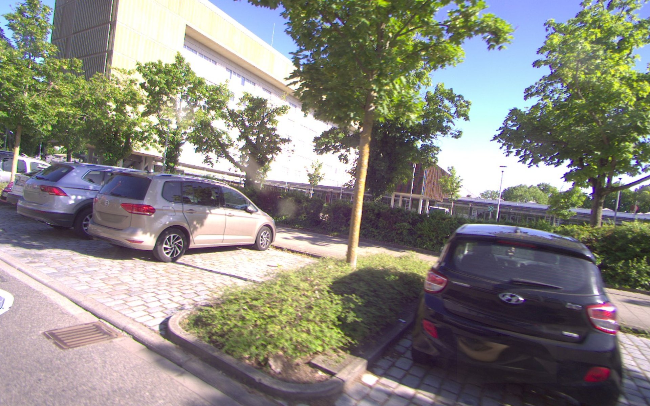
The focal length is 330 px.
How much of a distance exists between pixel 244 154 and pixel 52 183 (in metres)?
8.65

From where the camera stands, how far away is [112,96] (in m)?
24.9

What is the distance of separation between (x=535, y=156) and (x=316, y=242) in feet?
26.7

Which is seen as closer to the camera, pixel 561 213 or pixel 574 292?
pixel 574 292

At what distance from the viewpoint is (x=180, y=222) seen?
21.1ft

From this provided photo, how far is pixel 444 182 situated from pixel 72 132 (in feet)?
110

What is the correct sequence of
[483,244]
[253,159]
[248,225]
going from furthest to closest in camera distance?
[253,159] → [248,225] → [483,244]

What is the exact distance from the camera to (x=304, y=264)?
7.57 meters

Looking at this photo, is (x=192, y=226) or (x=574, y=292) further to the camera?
(x=192, y=226)

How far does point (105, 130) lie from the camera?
1009 inches

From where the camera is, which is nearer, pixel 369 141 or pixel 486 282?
pixel 486 282

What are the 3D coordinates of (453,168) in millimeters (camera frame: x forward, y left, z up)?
(29621, -11227, 3740)

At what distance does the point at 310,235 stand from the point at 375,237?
2410 millimetres

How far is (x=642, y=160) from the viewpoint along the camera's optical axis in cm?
1004

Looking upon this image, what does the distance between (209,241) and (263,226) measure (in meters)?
1.88

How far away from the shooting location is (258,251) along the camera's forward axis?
862 centimetres

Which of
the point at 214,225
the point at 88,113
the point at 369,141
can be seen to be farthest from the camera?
the point at 88,113

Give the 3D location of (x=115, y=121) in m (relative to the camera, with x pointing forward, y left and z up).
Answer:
(24.58, 15.54, 6.38)

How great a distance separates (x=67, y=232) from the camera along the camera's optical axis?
309 inches

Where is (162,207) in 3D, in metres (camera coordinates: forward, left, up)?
(6.12, 3.00, 0.09)

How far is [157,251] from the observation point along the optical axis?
6.15 meters

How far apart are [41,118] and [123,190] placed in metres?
8.41

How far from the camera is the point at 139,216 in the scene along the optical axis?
231 inches
